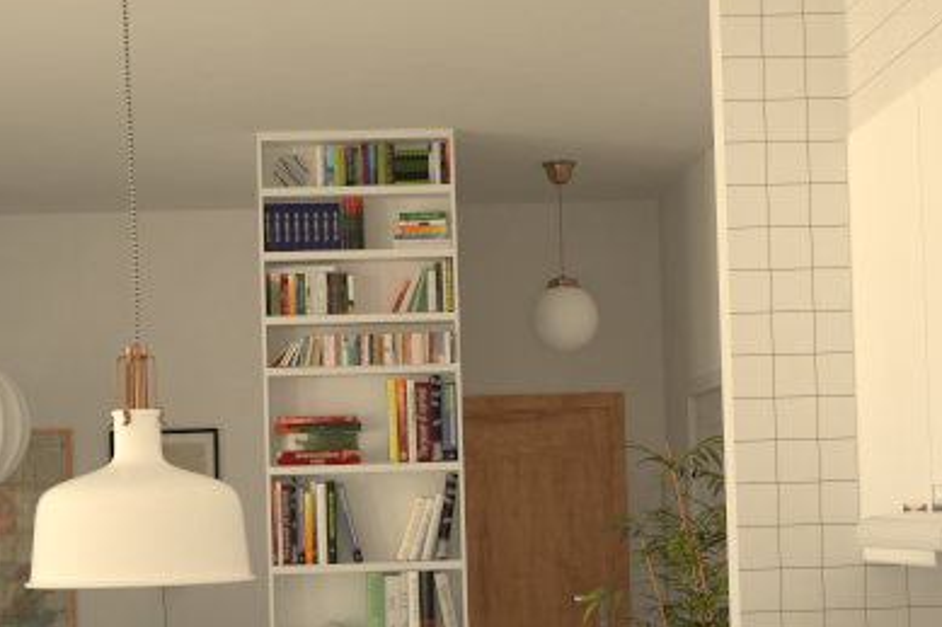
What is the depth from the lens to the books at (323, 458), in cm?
782.8
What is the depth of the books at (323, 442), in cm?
783.9
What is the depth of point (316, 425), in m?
7.835
